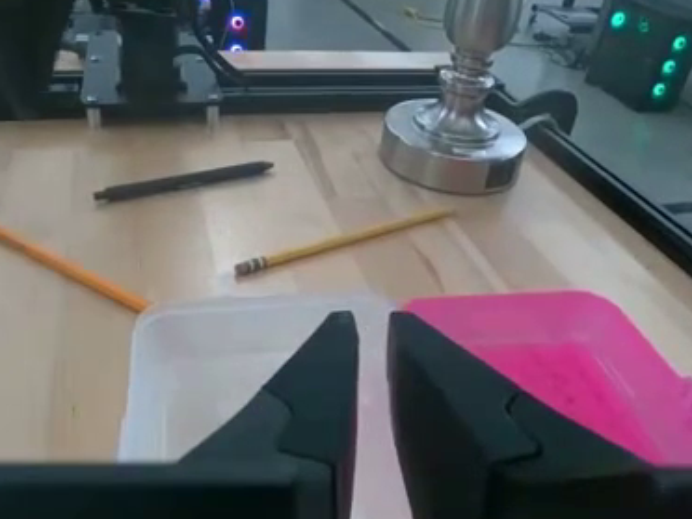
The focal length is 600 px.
### Which is closest to the camera between the surface at x=581, y=352 and the surface at x=683, y=240?
the surface at x=581, y=352

### Distance of the surface at x=367, y=421 from the lens, in cm?
30.5 cm

### How far off is the surface at x=417, y=417 from whoever took this picture, in cm?
9.3 cm

### What's the depth of the surface at x=374, y=512 in this frame, in cm?
26.6 cm

### Let me know the depth of the surface at x=242, y=266. [cm]
39.2 cm

